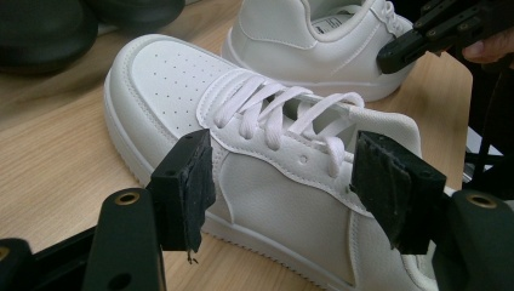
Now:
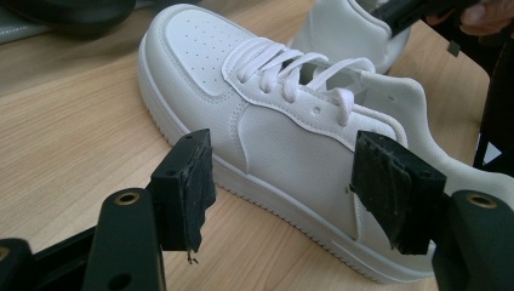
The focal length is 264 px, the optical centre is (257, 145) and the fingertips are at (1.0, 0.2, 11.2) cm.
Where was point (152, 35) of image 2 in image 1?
[116, 75]
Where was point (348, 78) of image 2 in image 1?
[335, 114]
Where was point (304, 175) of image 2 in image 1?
[294, 224]
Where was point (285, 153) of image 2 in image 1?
[272, 203]
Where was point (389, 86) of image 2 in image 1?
[380, 123]
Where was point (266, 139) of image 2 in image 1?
[251, 189]
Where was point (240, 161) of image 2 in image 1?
[224, 213]
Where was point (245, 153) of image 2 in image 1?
[228, 204]
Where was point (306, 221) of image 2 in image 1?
[300, 266]
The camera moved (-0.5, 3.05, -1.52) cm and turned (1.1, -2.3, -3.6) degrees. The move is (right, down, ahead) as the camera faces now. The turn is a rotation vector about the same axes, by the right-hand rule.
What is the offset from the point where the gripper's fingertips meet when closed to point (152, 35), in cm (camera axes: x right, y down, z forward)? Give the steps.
In image 1: (116, 75)
Lens distortion: small
With the camera's turn undone = (116, 75) rotated by (-1.1, 2.3, 3.6) degrees = (134, 74)
Parallax in y = 74 - 35 = 39 px
Pixels from centre = 74 - 145 = -71 px
Depth = (focal length * move down - pixels from centre * move ahead) / parallax = (264 * 3.05 - (-71) * (-1.52)) / 39 = (805.2 - 107.92) / 39 = 697.28 / 39 = 17.9 cm
Right of the camera = (x - centre x) * depth / focal length = (152 - 257) * 17.9 / 264 = -7.1 cm
Down from the camera = (y - centre y) * depth / focal length = (35 - 145) * 17.9 / 264 = -7.5 cm
Offset = (right, down, depth) - fingertips = (-7.1, -7.5, 17.9) - (1.0, 0.2, 11.2) = (-8.1, -7.7, 6.7) cm
Between the fingers? no
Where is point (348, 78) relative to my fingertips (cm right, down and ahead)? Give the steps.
In image 1: (335, 114)
Lens distortion: small
With the camera's turn undone = (335, 114) rotated by (-1.1, 2.3, 3.6) degrees = (348, 124)
Parallax in y = 124 - 78 = 46 px
Pixels from centre = 124 - 145 = -21 px
Depth = (focal length * move down - pixels from centre * move ahead) / parallax = (264 * 3.05 - (-21) * (-1.52)) / 46 = (805.2 - 31.92) / 46 = 773.28 / 46 = 16.8 cm
Right of the camera = (x - centre x) * depth / focal length = (348 - 257) * 16.8 / 264 = 5.8 cm
Down from the camera = (y - centre y) * depth / focal length = (78 - 145) * 16.8 / 264 = -4.3 cm
Offset = (right, down, depth) - fingertips = (5.8, -4.3, 16.8) - (1.0, 0.2, 11.2) = (4.8, -4.5, 5.6) cm
Between the fingers? no
